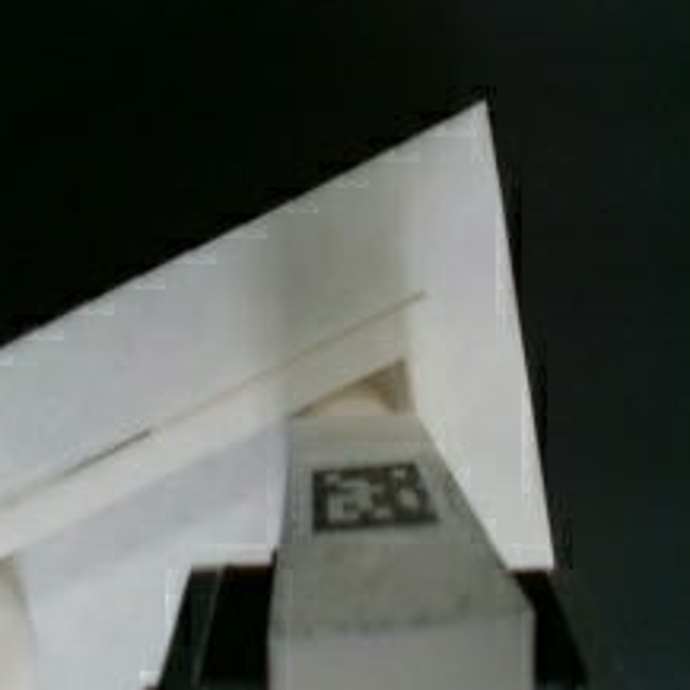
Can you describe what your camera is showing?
A pale block-shaped part is between dark gripper fingers, in front of a white piece with a pointed corner and a raised inner edge, against a dark background.

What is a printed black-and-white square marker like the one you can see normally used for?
It lets a camera identify an object and work out its position and orientation.

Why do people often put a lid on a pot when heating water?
The lid keeps heat and steam in, so the water boils sooner.

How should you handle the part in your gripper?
Hold it firmly but gently, and move it slowly so it doesn't slip or knock against the white piece behind it.

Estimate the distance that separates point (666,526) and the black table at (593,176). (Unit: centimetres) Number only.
7

